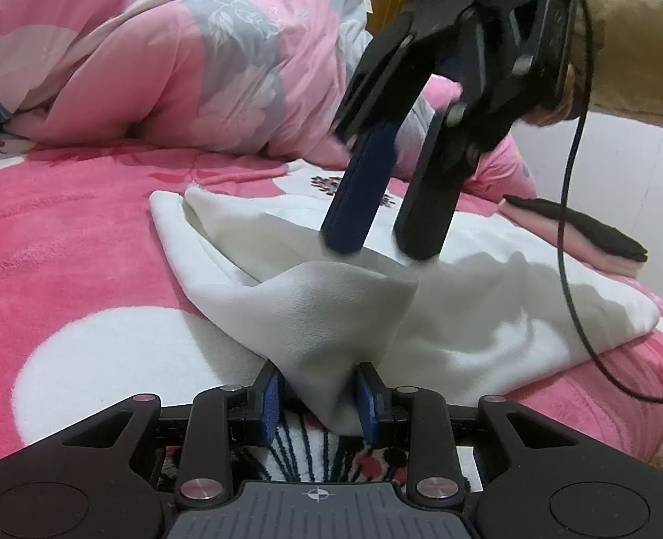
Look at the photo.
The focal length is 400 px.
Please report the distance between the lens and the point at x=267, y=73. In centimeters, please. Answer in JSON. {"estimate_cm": 50.5}
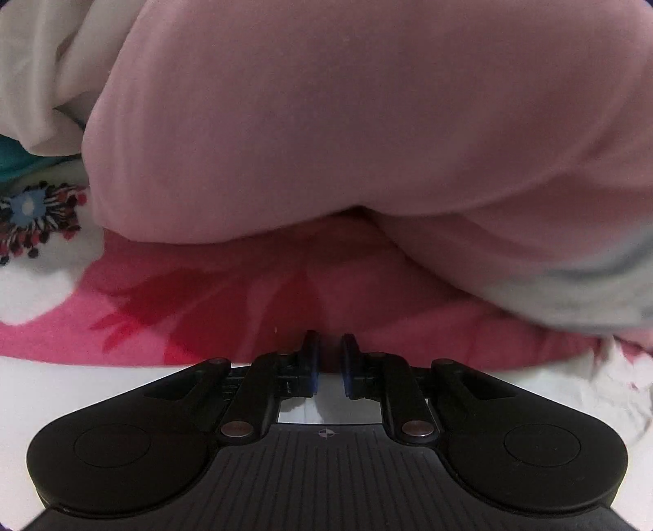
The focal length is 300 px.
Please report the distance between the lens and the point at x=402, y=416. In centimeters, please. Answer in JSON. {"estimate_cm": 6.4}
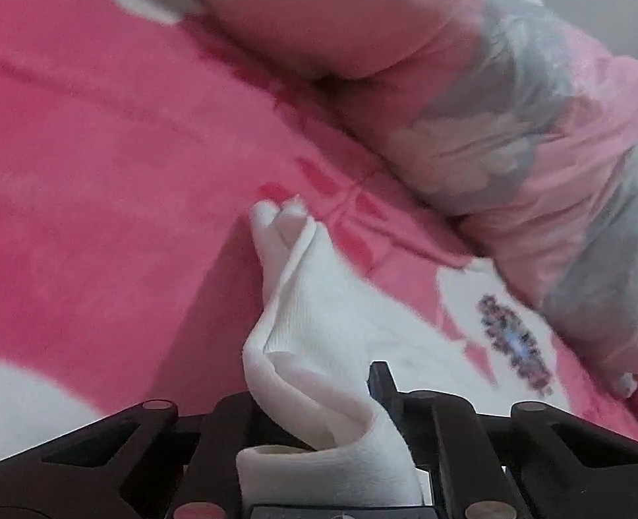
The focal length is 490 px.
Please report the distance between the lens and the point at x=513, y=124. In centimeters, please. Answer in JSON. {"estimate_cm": 42.6}
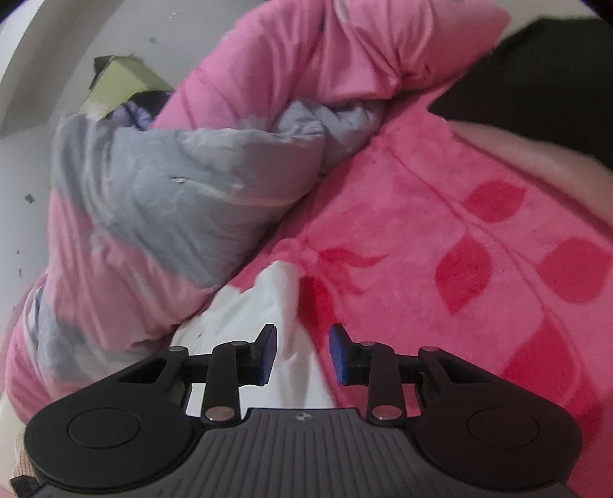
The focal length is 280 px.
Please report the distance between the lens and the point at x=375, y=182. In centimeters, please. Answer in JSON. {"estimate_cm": 29.4}
